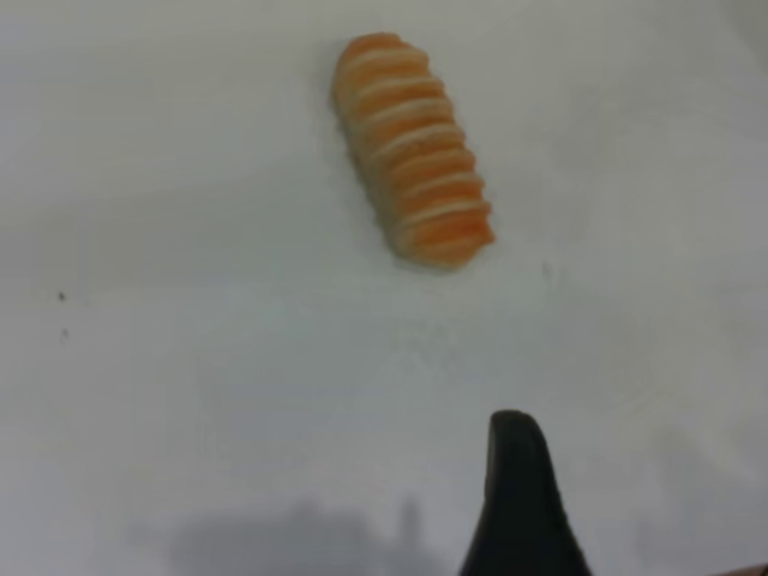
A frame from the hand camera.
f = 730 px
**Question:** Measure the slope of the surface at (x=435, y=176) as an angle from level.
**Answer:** 2 deg

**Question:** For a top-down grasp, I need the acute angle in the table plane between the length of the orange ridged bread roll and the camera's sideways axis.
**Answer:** 70 deg

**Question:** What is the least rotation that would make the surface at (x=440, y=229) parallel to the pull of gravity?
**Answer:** 71 deg

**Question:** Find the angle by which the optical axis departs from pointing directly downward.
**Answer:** 19 deg

